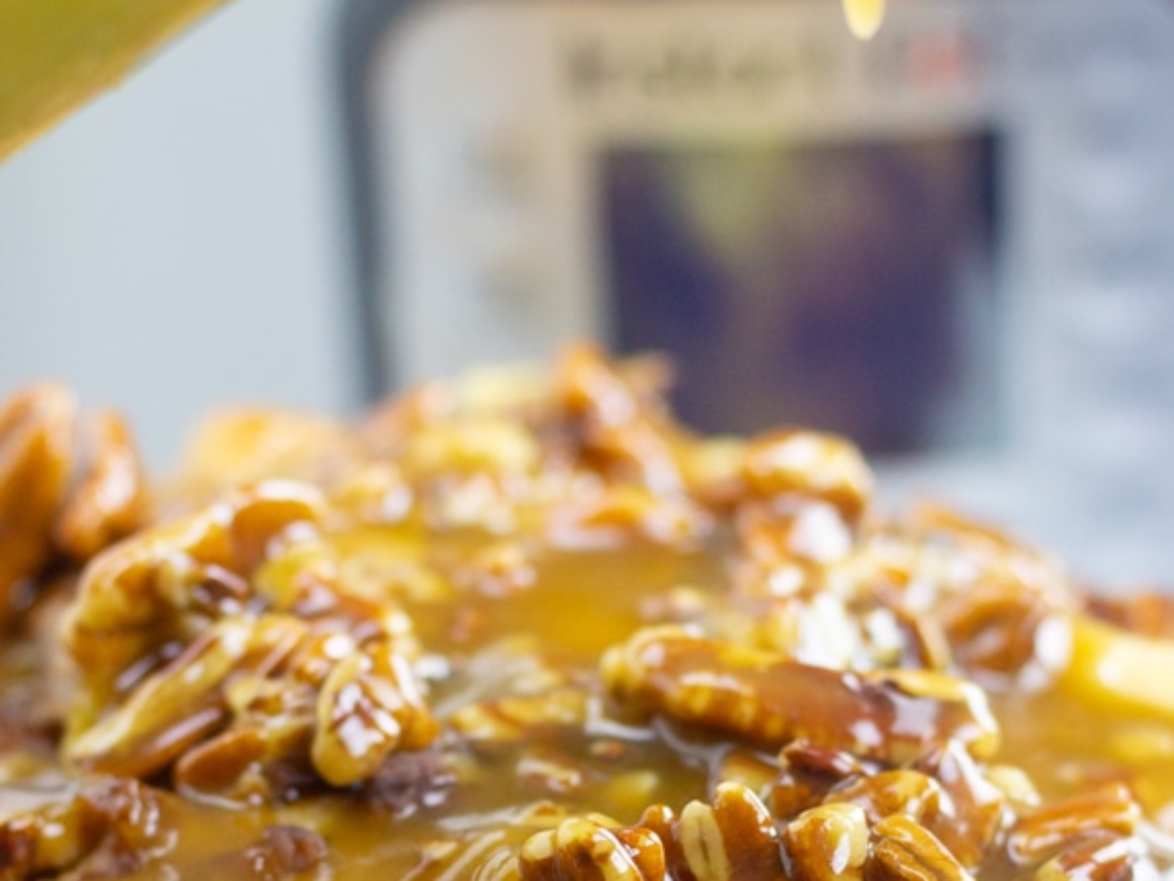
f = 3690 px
The depth of the pressure cooker control panel at (837, 205) is 45.2 cm.
Measured from the camera, the chopped pecan at (794, 698) is 29.0 cm away.
The overall length of the chopped pecan at (794, 698) works out to 3.1 cm.
The longest side of the digital display screen at (817, 281) is approximately 5.1 cm.
